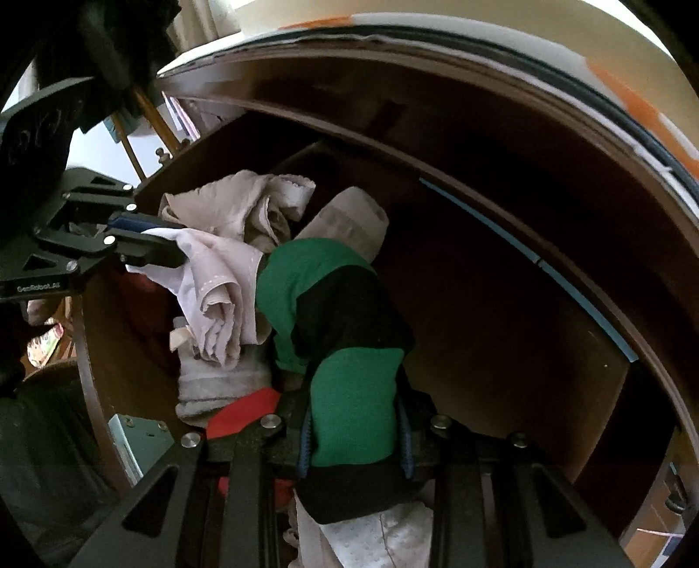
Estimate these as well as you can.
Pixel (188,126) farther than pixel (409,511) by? 30.7 cm
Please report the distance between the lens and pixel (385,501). 7.0 cm
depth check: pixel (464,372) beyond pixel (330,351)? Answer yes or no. Yes
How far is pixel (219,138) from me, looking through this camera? 19.2 cm
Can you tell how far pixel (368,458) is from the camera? 7.3 cm
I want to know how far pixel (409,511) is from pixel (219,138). 31.4 cm
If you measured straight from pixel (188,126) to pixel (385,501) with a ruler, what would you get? 67.4 cm
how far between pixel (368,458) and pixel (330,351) 3.9 cm
